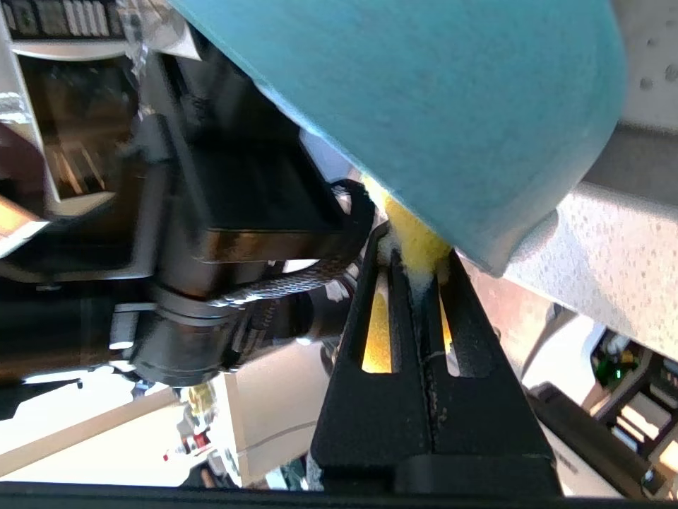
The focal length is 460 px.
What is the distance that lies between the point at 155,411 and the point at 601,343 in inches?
146.07

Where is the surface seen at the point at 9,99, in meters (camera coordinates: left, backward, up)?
(0.840, -1.203, 0.396)

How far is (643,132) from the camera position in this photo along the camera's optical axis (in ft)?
1.479

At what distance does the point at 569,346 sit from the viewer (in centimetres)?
107.6

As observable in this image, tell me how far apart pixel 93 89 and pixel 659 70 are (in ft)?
4.098

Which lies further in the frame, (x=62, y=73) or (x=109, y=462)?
(x=109, y=462)

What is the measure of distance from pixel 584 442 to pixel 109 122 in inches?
51.41

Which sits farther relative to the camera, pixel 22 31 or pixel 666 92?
pixel 22 31

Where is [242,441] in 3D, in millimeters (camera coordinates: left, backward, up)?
(332, -1589, -645)

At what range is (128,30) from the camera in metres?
0.968

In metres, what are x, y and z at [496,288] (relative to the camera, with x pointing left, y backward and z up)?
(-0.531, -1.514, -0.115)

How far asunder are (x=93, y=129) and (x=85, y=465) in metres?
3.134

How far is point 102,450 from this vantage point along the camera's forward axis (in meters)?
3.531

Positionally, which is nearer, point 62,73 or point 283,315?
point 283,315

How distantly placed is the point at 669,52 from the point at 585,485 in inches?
16.71

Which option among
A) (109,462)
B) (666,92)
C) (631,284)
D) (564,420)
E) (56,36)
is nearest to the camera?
(631,284)

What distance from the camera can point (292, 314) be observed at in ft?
1.852

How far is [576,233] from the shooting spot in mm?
340

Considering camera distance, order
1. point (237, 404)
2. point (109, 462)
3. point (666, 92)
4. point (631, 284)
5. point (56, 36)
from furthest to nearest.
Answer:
point (109, 462) > point (237, 404) > point (56, 36) > point (666, 92) > point (631, 284)

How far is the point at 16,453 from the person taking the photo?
336.5cm

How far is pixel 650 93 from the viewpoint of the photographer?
1.448 feet

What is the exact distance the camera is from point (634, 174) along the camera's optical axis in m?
0.350

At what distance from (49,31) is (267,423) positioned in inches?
51.73
